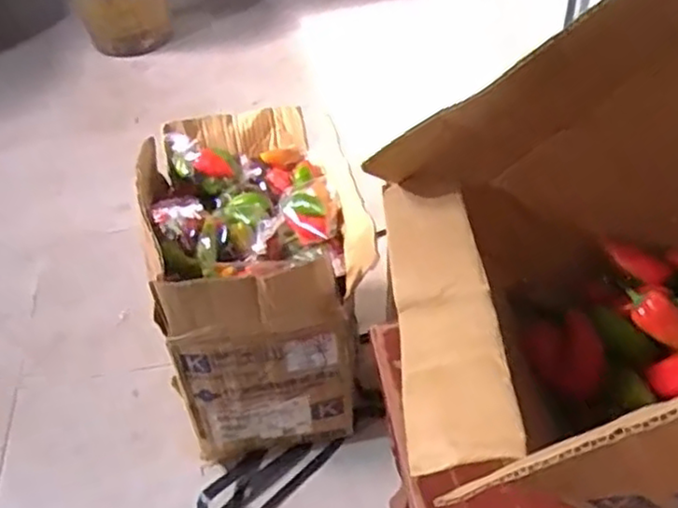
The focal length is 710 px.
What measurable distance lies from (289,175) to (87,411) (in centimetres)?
57.7

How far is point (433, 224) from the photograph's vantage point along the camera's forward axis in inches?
21.59

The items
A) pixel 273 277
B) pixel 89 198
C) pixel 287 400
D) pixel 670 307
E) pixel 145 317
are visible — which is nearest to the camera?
pixel 670 307

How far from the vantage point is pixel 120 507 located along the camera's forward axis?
1150 mm

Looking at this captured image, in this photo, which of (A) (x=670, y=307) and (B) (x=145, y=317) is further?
(B) (x=145, y=317)

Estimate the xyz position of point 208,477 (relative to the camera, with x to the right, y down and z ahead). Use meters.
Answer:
(-0.215, 0.369, 1.167)

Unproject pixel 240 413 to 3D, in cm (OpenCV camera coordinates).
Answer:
(-15.4, 24.9, 110.5)

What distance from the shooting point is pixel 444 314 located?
49.7 centimetres

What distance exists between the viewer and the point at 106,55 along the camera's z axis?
7.502 ft

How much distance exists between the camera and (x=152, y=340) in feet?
4.66

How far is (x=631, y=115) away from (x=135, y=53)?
6.790ft

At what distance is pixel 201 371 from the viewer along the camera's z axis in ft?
3.38

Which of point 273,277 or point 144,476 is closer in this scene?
point 273,277

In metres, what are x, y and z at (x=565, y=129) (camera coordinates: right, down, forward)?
(0.183, -0.101, 0.572)

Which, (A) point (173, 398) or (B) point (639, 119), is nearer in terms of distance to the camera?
(B) point (639, 119)

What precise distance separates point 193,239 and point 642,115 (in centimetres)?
64.5

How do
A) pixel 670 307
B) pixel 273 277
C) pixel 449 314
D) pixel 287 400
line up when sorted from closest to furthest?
pixel 449 314
pixel 670 307
pixel 273 277
pixel 287 400

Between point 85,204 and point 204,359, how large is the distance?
85.0 centimetres

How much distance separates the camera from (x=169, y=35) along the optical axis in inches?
91.34

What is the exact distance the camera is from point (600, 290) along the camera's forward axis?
0.63 meters

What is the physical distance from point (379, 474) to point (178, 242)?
1.583 feet

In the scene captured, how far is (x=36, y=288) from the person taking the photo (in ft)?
4.97

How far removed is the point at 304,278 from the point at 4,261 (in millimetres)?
937
